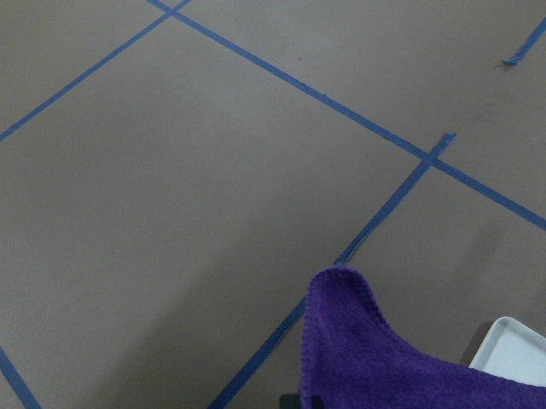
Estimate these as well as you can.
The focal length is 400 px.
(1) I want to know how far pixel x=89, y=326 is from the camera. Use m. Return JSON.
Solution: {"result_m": 0.354}
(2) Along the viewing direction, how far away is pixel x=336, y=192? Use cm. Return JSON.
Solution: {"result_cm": 38.7}
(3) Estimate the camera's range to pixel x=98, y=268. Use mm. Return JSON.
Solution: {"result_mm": 380}
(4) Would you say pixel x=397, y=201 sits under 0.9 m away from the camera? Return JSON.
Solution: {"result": true}
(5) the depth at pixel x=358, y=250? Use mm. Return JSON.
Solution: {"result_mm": 356}
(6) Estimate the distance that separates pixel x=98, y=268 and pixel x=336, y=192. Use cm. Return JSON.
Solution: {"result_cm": 24.0}
